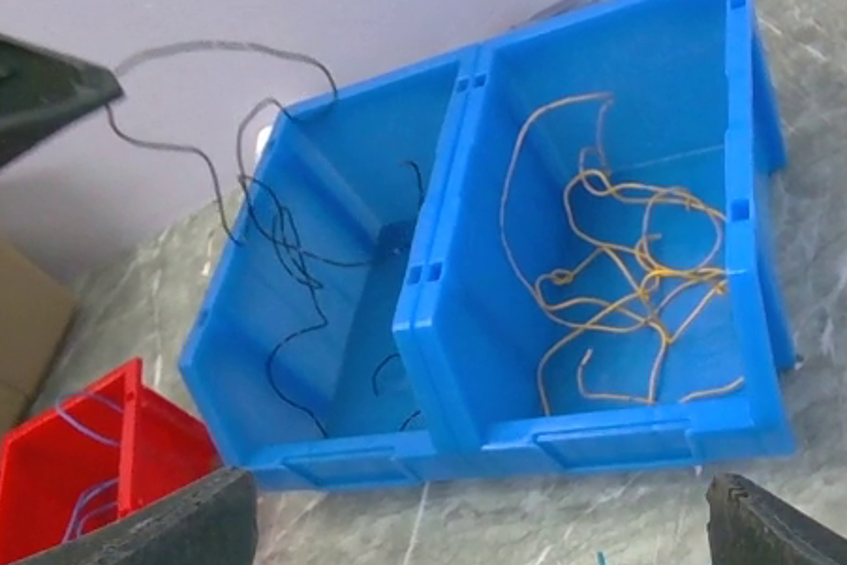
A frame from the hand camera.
(1) Quick check: width of the blue bin at (656,47)?
Solution: To fit around the blue bin at (656,47), the fingers should spread 155 mm.
(2) How far does the camera sit from the blue bin at (656,47)?
Solution: The camera's distance to the blue bin at (656,47) comes out to 442 mm.
